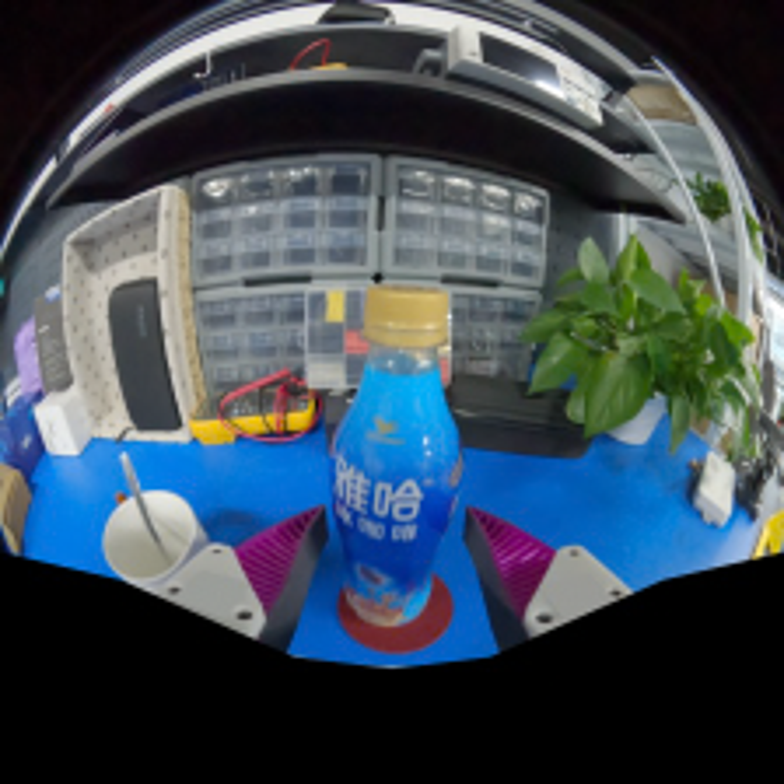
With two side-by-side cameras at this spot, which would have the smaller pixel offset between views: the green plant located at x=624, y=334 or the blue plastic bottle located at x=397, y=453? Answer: the green plant
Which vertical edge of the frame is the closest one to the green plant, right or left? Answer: right
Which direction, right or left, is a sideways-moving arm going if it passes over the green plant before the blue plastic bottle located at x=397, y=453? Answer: left
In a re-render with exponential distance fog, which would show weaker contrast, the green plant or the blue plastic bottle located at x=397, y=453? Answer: the green plant
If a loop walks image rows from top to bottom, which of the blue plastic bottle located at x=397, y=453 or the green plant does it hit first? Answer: the green plant
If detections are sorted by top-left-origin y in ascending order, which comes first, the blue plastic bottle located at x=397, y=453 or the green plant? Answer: the green plant
